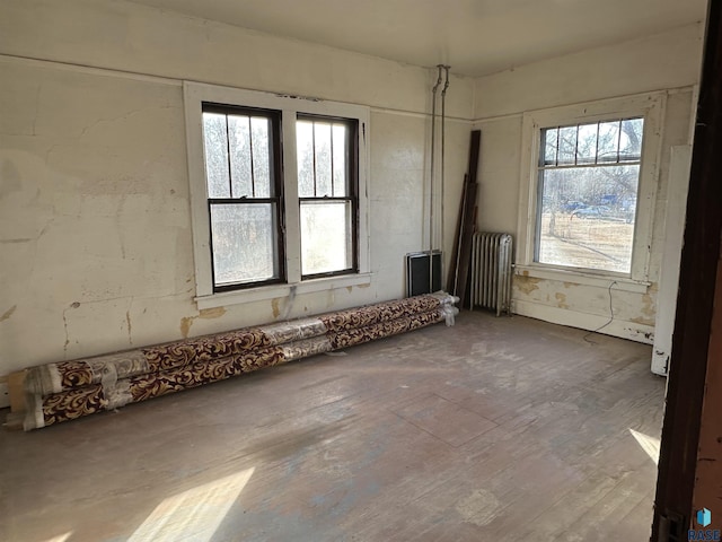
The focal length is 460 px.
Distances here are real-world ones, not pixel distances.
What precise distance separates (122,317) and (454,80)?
177 inches

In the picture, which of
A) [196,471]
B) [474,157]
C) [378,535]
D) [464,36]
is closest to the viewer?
[378,535]

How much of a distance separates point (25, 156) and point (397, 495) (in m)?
3.27

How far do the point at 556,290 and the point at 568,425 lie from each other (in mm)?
2529

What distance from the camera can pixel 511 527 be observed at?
2127 millimetres

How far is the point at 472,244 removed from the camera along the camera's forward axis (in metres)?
5.84

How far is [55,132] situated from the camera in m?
3.24

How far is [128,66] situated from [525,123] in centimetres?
411

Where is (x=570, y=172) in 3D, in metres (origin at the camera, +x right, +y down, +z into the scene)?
(2.30, -1.08, 5.02)

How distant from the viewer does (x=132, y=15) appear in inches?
135

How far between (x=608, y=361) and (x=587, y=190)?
1.84 m

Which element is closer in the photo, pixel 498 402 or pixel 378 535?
pixel 378 535

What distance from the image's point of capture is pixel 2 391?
3248 mm

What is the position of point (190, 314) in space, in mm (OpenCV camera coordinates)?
(-1492, 379, 3992)

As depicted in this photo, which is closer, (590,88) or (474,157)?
(590,88)

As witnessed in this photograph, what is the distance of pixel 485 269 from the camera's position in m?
5.70

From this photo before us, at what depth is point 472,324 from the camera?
17.6 ft

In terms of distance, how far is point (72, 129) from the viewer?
3.30 m

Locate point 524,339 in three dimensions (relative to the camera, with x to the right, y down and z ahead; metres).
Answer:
(1.72, 0.72, 4.82)

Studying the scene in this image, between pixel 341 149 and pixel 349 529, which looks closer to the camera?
pixel 349 529

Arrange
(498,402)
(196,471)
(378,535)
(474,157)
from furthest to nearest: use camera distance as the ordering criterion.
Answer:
(474,157) → (498,402) → (196,471) → (378,535)

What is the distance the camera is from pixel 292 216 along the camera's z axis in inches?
175

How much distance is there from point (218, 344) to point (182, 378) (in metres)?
0.38
